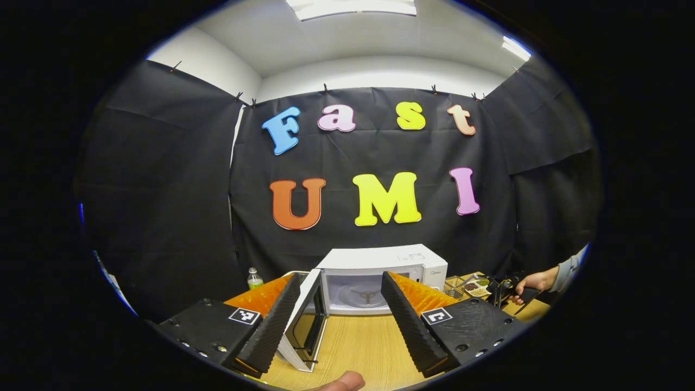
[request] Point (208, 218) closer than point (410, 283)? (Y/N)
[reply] N
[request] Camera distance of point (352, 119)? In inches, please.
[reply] 36.5 inches
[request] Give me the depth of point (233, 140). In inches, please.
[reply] 33.9 inches
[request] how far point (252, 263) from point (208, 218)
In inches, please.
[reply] 14.7 inches
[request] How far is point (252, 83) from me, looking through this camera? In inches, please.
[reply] 48.0 inches
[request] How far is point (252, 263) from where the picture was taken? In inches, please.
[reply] 32.5 inches
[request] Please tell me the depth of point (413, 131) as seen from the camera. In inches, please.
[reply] 34.9 inches
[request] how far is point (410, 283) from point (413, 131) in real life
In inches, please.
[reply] 39.0 inches
